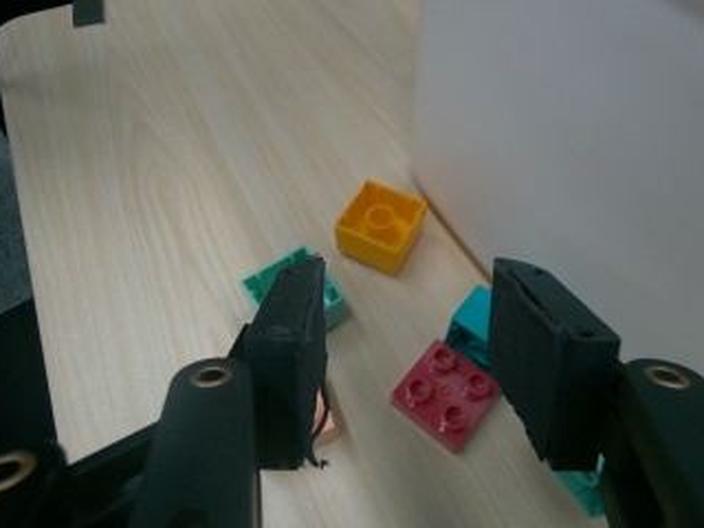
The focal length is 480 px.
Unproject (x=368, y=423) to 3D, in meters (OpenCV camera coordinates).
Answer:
(0.007, 0.063, 0.187)

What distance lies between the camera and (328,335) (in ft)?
0.681

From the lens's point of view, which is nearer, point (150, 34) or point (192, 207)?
point (192, 207)

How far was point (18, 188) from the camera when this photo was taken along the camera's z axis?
25.9 cm

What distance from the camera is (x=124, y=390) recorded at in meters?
0.197

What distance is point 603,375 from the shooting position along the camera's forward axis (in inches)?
2.72

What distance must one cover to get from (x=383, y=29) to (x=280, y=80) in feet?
0.286

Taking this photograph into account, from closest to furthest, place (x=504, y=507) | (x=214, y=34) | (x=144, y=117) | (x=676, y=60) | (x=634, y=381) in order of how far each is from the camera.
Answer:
(x=634, y=381), (x=676, y=60), (x=504, y=507), (x=144, y=117), (x=214, y=34)

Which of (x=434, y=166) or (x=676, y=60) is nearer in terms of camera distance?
(x=676, y=60)

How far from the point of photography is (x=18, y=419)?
0.262 metres

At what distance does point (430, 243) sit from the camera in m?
0.233

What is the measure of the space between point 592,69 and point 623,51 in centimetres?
1.0

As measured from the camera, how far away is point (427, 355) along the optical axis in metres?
0.191

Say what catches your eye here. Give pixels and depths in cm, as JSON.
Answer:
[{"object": "dark red brick", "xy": [445, 394], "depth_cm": 18.2}, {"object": "white bin", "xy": [647, 199], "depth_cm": 11.4}]

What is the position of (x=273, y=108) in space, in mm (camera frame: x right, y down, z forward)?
(-47, -93, 289)

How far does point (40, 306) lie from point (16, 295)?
887 mm

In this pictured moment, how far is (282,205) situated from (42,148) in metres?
0.147

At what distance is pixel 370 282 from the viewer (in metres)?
0.222
